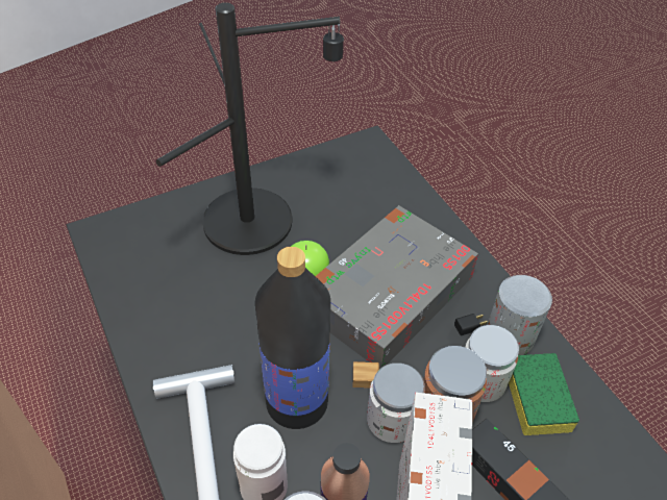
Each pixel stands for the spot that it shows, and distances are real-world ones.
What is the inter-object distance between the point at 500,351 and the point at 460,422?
0.199 m

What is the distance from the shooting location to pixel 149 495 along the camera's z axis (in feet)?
5.572

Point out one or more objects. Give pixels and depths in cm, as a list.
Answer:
- sponge (542, 396): 93.1 cm
- bottle (345, 475): 72.8 cm
- jar (393, 400): 85.0 cm

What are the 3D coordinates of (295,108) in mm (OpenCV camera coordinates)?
(-155, -574, 2753)

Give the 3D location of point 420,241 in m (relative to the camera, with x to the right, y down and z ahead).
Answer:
(0.139, -0.014, 1.081)

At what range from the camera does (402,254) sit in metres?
1.061

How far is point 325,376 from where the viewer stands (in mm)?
871

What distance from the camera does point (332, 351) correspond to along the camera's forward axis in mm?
1012

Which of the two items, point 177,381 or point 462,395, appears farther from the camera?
point 177,381

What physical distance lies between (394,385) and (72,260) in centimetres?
162.9

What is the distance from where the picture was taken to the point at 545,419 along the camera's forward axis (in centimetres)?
90.8

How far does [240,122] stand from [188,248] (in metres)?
0.255

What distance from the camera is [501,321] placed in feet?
3.172

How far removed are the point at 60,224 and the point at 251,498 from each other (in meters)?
1.737

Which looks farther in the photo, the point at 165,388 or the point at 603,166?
the point at 603,166

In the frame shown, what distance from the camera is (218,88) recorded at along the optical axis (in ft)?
9.305

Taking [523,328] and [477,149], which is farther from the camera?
[477,149]

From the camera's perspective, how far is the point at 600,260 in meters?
2.245
